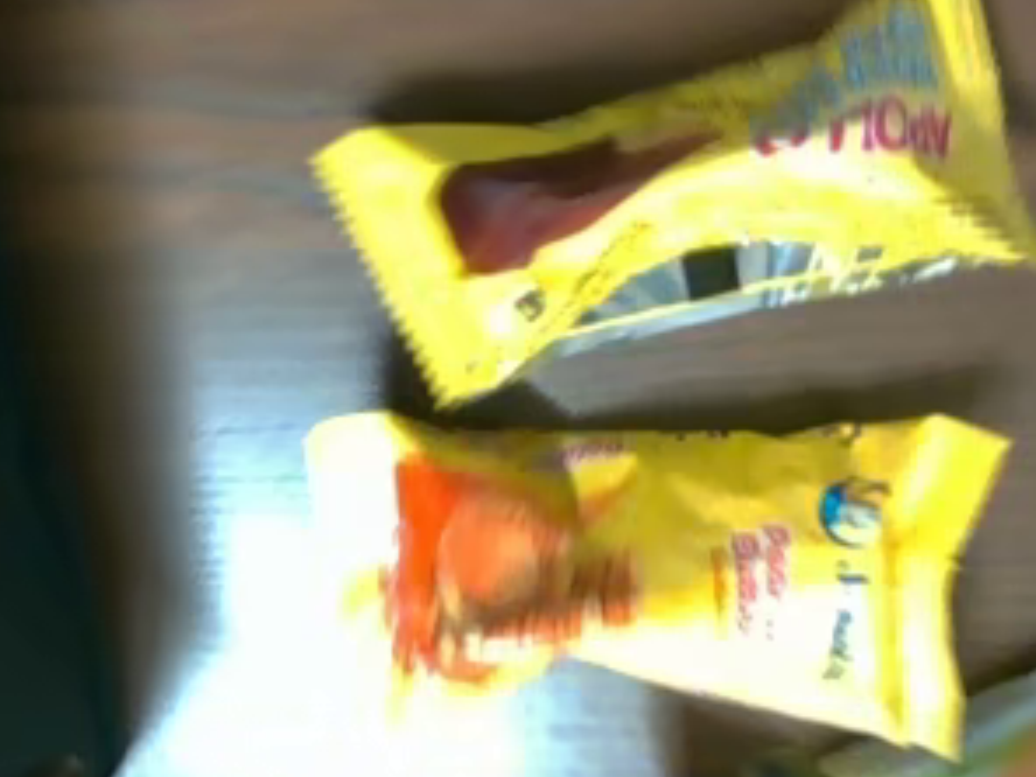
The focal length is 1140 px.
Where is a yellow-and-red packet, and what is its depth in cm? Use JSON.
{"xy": [813, 166], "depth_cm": 17.3}
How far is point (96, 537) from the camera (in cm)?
25.5
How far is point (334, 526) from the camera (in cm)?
21.9
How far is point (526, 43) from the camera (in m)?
0.206
